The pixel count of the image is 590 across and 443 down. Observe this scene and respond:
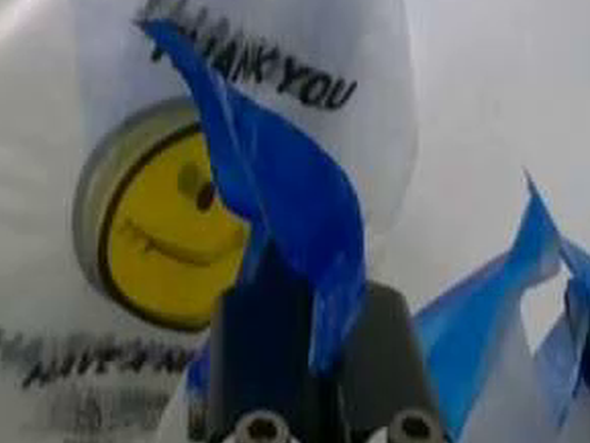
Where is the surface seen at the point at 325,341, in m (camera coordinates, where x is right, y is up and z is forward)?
(0.005, -0.015, 0.111)

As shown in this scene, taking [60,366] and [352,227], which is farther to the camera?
[60,366]

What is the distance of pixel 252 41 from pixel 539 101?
0.934 feet

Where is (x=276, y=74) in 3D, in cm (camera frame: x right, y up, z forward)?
(-1.2, 6.4, 39.6)

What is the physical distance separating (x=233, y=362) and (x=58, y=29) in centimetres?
24.7

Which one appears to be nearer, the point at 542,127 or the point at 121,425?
the point at 121,425

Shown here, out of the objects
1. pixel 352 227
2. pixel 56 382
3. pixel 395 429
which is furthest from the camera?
pixel 56 382

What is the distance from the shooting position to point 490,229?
0.610m

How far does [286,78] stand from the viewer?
398mm

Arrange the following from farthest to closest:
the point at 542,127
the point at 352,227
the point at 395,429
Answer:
the point at 542,127 > the point at 352,227 > the point at 395,429

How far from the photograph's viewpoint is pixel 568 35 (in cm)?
52.8

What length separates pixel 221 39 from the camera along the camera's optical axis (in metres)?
0.352

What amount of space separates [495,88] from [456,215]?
0.301ft

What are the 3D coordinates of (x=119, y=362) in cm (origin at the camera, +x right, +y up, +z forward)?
(-11.1, -6.7, 40.6)

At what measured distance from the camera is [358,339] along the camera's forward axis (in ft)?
0.367

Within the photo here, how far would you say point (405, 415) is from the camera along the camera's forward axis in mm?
92

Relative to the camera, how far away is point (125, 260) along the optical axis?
1.217 feet

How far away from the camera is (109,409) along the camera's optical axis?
0.415 m

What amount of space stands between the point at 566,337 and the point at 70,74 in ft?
0.805

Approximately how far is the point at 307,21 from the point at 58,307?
0.187 m

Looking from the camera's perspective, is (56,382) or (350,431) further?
(56,382)

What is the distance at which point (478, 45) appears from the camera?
0.495 m
